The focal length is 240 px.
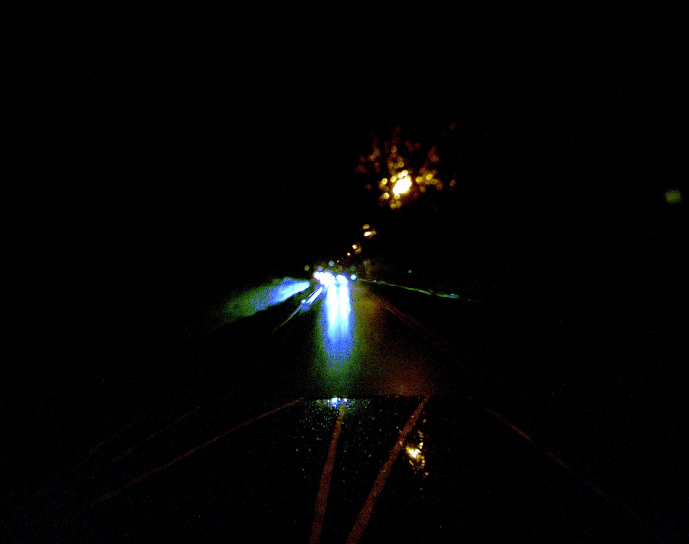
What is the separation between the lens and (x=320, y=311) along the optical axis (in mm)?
10383

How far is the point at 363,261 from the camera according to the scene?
2645 inches

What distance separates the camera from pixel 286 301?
13.1 meters

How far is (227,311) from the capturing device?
6.58 m

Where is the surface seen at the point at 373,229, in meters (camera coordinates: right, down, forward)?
(2.23, -3.68, 19.83)

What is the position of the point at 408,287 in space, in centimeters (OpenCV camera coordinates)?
(534, 113, 2065)

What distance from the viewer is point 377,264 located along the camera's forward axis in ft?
138

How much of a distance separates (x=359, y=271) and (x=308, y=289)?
176ft

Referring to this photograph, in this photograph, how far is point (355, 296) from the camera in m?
16.1

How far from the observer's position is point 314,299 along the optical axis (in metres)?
15.7

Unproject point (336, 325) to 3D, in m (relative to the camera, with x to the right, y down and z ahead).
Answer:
(-0.30, 1.61, 7.61)

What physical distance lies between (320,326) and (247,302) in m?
2.52

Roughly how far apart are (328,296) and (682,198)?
14.7 meters

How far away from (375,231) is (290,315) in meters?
12.3

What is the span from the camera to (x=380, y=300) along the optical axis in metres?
13.4

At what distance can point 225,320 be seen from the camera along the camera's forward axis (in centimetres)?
626

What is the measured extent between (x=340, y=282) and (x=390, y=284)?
270 inches
